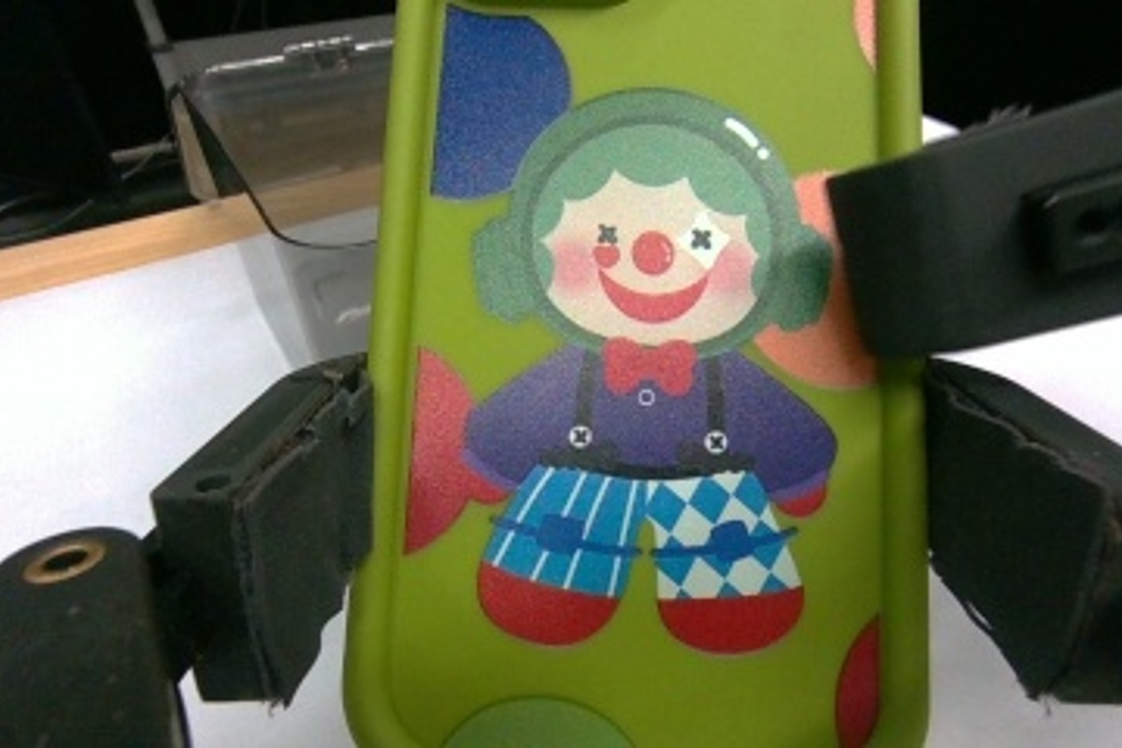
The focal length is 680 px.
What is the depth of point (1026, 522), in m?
0.066
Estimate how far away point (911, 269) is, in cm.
7.5
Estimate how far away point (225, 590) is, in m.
0.060
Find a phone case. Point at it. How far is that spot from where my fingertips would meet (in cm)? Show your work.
Where the fingertips would meet: pixel (634, 413), depth ≈ 11.2 cm
Phone case: pixel (640, 581), depth ≈ 8.0 cm
Forward = object depth - fingertip depth = 8.0 - 11.2 = -3.2 cm
Right of the fingertips ≈ -0.2 cm
Down from the fingertips ≈ 1.8 cm
Straight-line distance = sqrt(forward^2 + right^2 + down^2) = sqrt((-3.2)^2 + (-0.2)^2 + 1.8^2) = 3.7 cm
